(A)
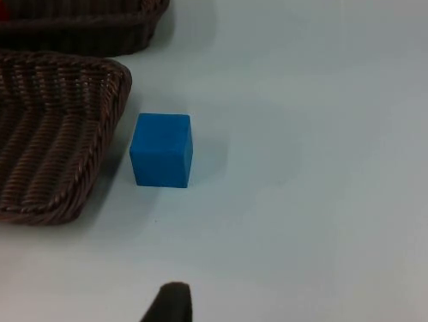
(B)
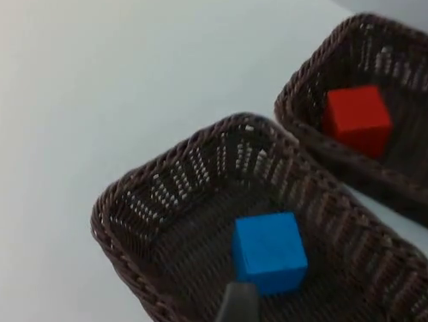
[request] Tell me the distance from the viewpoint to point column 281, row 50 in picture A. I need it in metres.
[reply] 0.622
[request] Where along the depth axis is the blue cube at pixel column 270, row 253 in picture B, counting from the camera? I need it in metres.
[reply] 0.407
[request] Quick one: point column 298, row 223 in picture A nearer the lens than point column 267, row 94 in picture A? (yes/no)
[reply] yes
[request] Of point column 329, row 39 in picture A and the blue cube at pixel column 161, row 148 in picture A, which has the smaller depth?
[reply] blue cube at pixel column 161, row 148 in picture A
